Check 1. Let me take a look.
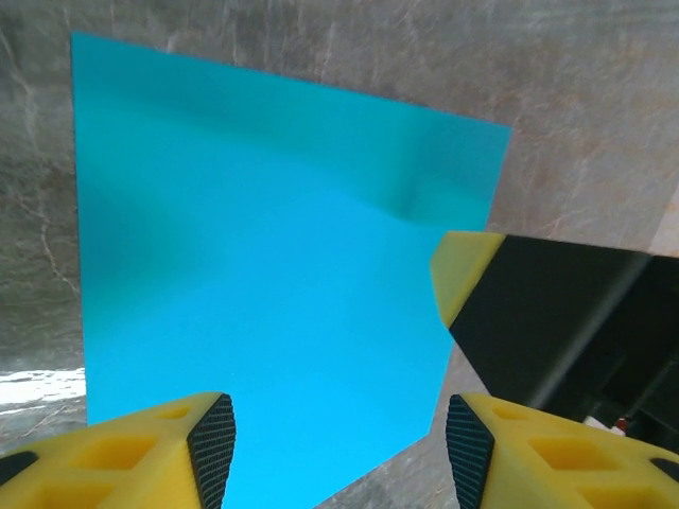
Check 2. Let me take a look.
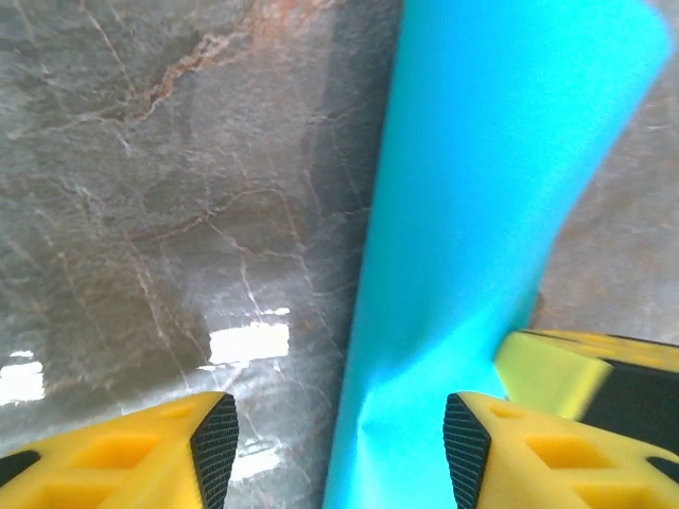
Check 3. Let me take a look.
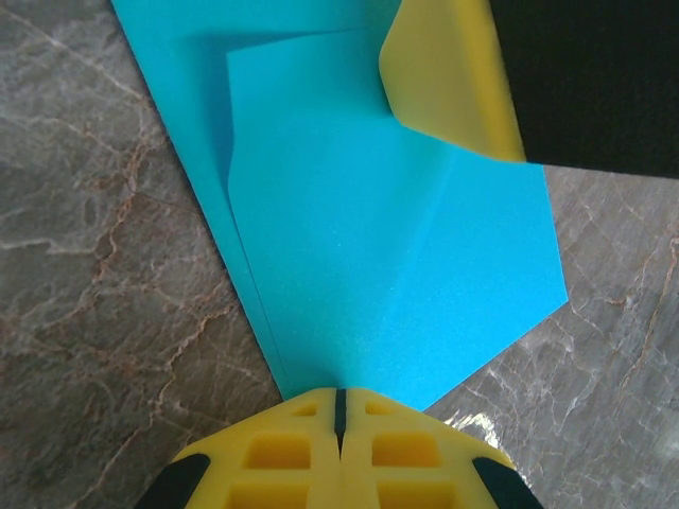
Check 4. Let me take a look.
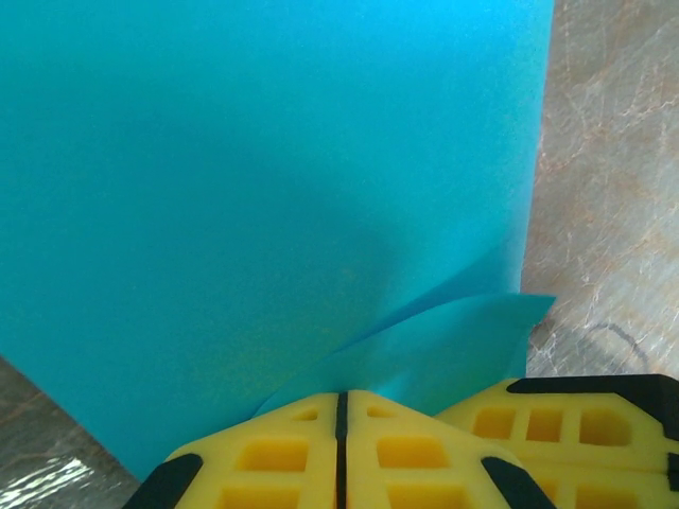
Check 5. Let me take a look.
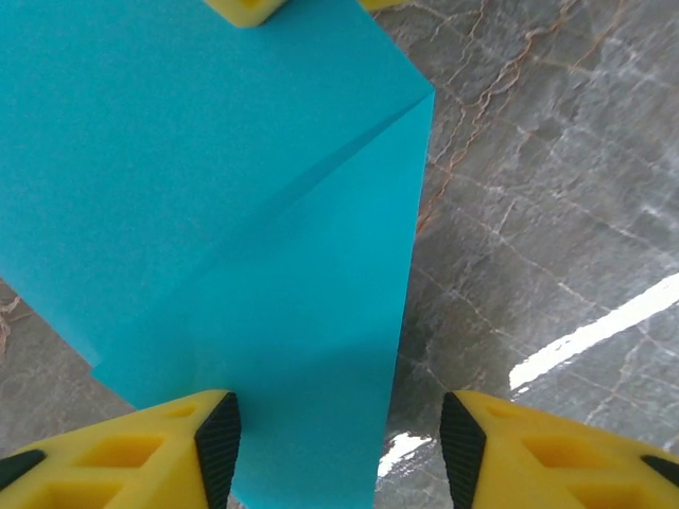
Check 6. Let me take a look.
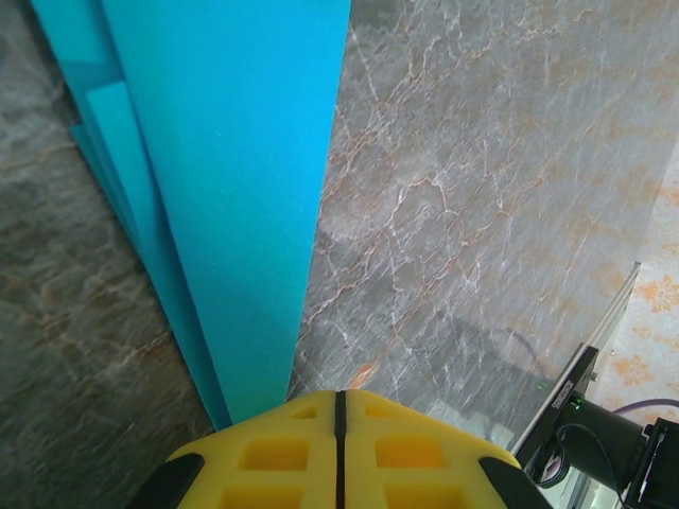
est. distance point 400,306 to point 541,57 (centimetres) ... 10
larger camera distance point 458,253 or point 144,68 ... point 458,253
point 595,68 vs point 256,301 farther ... point 595,68
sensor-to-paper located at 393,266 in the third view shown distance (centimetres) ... 10
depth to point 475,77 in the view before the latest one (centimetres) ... 10
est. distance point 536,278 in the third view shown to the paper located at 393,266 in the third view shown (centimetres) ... 5
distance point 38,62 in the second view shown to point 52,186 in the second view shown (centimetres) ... 2
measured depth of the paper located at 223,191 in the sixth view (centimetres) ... 6
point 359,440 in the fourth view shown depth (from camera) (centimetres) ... 7
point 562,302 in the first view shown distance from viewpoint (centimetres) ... 12
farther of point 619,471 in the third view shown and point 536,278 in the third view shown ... point 619,471 in the third view shown
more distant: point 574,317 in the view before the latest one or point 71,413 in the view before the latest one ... point 71,413 in the view before the latest one
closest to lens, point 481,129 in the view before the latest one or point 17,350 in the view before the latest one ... point 481,129 in the view before the latest one
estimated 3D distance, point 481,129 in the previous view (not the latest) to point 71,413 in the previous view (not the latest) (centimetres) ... 15
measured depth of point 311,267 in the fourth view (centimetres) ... 7
